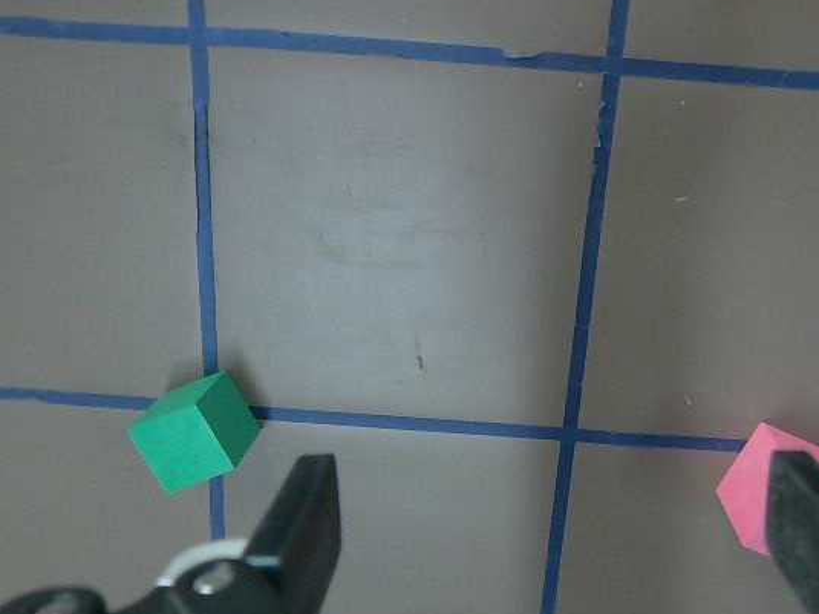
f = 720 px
Numbering them 1 and 2 from the right in this photo, which gets number 1, the green cube at pixel x=193, y=435 or the pink cube at pixel x=741, y=492?
A: the green cube
B: the pink cube
B
If a vertical line is drawn on the image halfway between the green cube at pixel x=193, y=435 and the pink cube at pixel x=741, y=492, is the pink cube at pixel x=741, y=492 to its left or right?
A: right
B: left
A
